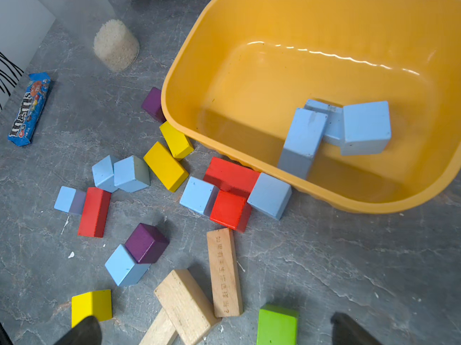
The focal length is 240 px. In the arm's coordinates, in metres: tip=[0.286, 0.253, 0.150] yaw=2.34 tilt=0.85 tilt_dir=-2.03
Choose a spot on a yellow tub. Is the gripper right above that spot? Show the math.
Yellow tub: at (361, 23)
Spot straight below the gripper: (269, 298)
Gap right in the image ~ 0.101 m
Gap up in the image ~ 0.218 m
Image right, in the arm's axes = (cos(yaw), sin(yaw)) = (cos(2.34), sin(2.34)) = (-0.696, 0.718)
Image up, in the arm's axes = (-sin(yaw), cos(yaw)) = (-0.718, -0.696)
Move = gap right * image right + gap up * image up = 0.101 * (-0.696, 0.718) + 0.218 * (-0.718, -0.696) = (-0.227, -0.079) m
Target = tip + move = (0.286, 0.253) + (-0.227, -0.079) = (0.059, 0.174) m
Length of the move = sqrt((-0.227)**2 + (-0.079)**2) = 0.240 m
Lined up (within 0.02 m)? 0.240 >= 0.02, so no
